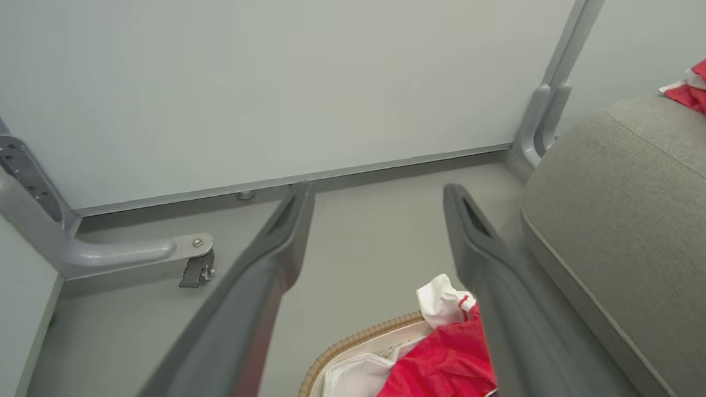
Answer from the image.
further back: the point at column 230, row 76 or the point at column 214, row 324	point at column 230, row 76
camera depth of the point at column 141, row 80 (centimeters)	45.7
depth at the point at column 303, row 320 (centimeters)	54.0
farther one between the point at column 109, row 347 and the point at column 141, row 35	point at column 109, row 347
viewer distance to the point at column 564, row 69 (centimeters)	67.5
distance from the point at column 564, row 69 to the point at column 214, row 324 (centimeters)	85.6
